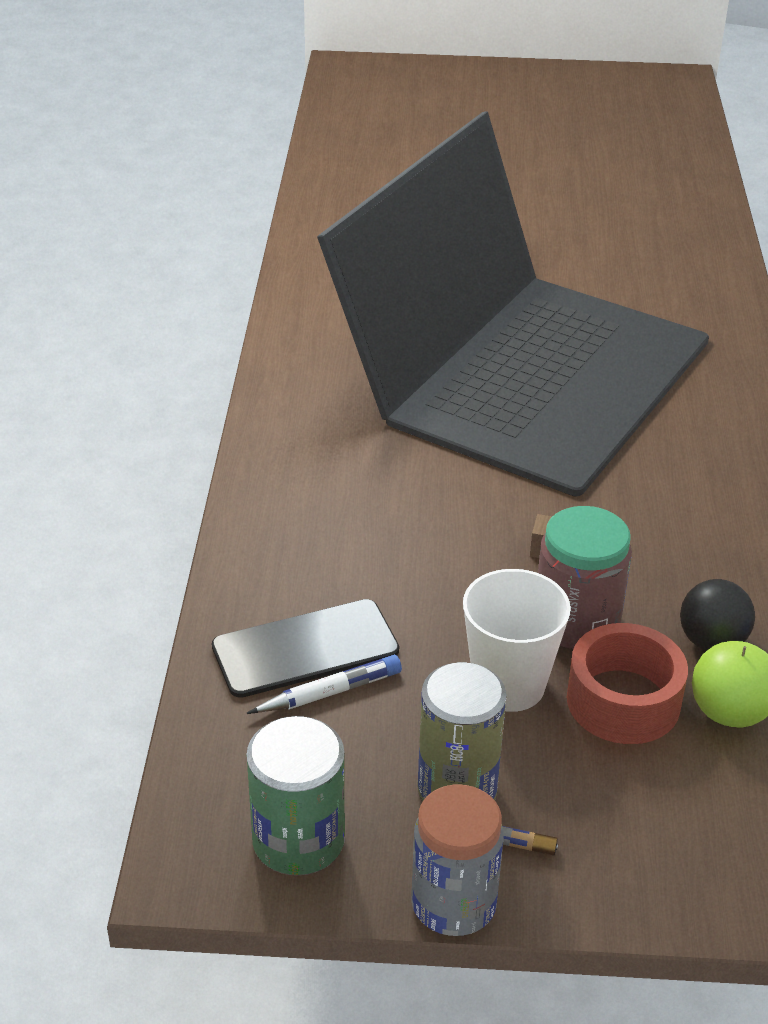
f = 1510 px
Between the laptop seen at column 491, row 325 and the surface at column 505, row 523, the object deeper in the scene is the laptop seen at column 491, row 325.
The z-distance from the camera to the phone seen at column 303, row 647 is 1.4 m.
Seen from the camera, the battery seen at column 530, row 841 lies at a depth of 1.2 m.
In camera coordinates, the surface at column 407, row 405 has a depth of 1.7 m.
